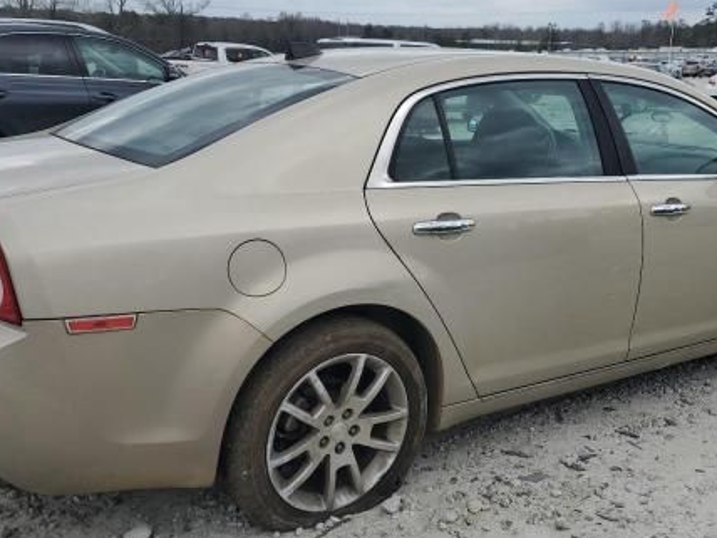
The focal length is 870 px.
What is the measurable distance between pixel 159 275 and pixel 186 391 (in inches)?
13.8

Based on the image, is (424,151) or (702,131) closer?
(424,151)

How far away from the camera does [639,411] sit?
3894mm

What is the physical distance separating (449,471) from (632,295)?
3.38 ft

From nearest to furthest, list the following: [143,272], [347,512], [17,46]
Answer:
1. [143,272]
2. [347,512]
3. [17,46]

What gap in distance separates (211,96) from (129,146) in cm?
46

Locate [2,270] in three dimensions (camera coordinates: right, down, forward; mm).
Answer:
(-948, 5, 2349)

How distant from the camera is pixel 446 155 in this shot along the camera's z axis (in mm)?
3096

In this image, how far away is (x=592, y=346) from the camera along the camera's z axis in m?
3.48

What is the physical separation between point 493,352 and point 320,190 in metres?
0.92

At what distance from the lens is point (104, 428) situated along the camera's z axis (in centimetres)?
248

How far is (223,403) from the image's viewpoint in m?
2.60

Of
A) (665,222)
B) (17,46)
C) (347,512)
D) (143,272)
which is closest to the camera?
(143,272)

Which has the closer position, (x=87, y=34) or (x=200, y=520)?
(x=200, y=520)

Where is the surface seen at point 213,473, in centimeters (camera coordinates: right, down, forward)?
(-45, 63, 268)

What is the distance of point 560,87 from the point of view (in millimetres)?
3490

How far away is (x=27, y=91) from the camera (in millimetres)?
7999

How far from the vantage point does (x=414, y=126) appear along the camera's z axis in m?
3.05

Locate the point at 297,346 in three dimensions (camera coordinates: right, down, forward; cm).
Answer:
(-19, 24, 270)

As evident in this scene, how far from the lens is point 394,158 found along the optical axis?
2.97 metres

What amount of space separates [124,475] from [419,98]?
1.60 meters

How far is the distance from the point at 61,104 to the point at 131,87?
2.62 feet

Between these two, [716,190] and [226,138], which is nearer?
[226,138]
